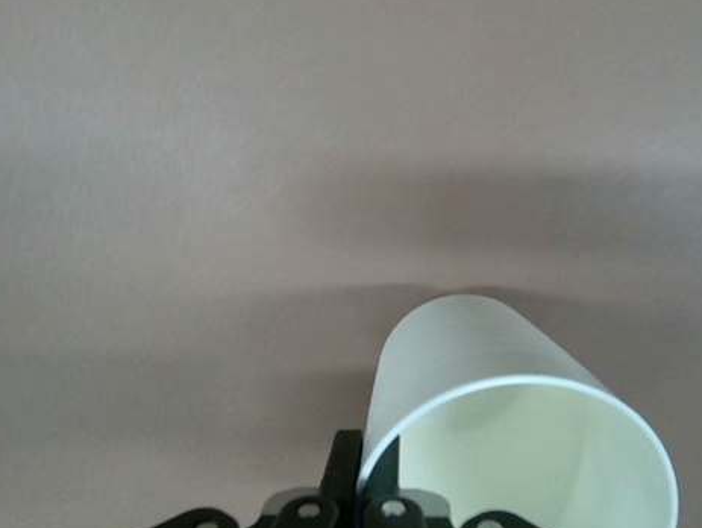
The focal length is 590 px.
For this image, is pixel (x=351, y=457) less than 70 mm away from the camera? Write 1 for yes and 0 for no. 0
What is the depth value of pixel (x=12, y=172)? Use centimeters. 22.2 cm
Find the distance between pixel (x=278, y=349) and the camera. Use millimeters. 228 mm
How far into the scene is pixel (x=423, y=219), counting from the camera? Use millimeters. 219 mm
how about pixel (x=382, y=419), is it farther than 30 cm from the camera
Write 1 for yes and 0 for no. 0
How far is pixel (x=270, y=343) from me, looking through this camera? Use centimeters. 22.8 cm
